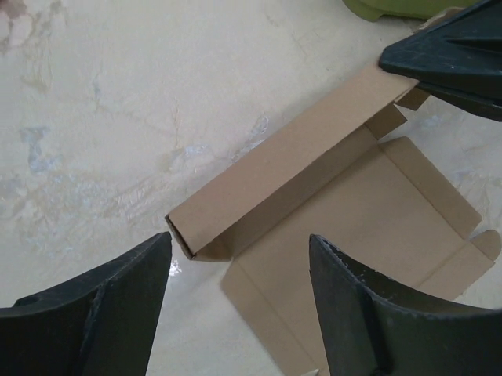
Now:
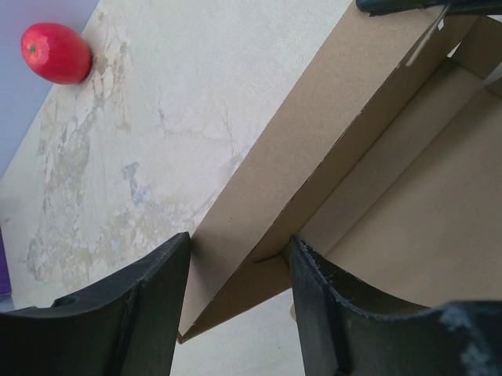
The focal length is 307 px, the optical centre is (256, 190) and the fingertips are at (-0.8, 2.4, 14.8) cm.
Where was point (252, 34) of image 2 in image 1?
[214, 56]
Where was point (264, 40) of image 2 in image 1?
[224, 64]
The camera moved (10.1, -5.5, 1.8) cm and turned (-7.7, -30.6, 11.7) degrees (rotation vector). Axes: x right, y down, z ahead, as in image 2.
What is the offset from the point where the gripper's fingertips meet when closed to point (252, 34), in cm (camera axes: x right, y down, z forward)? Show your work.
Same point in image 1: (214, 56)
Lens distortion: small
Without the rotation = (214, 56) rotated by (7.7, 30.6, -11.7) degrees = (351, -10)
Disparity in x = 351 - 252 = 99 px
Pixels from centre = 351 - 256 = 95 px
Depth = (focal length * move right - pixels from centre * move ahead) / disparity = (307 * 10.1 - 95 * 1.8) / 99 = (3100.7 - 171) / 99 = 2929.7 / 99 = 29.6 cm
Right of the camera ≈ -0.3 cm
Down from the camera ≈ -15.2 cm
Offset = (right, down, depth) - fingertips = (-0.3, -15.2, 29.6) - (-0.8, 2.4, 14.8) = (0.5, -17.6, 14.8) cm
Would the fingertips close on that exact spot? no
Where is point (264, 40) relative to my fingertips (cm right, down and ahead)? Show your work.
Same point in image 1: (224, 64)
Lens distortion: small
Without the rotation = (224, 64) rotated by (7.7, 30.6, -11.7) degrees = (364, -7)
Disparity in x = 364 - 264 = 100 px
Pixels from centre = 364 - 256 = 108 px
Depth = (focal length * move right - pixels from centre * move ahead) / disparity = (307 * 10.1 - 108 * 1.8) / 100 = (3100.7 - 194.4) / 100 = 2906.3 / 100 = 29.1 cm
Right of the camera ≈ 0.8 cm
Down from the camera ≈ -14.4 cm
Offset = (right, down, depth) - fingertips = (0.8, -14.4, 29.1) - (-0.8, 2.4, 14.8) = (1.6, -16.8, 14.3) cm
Would the fingertips close on that exact spot? no
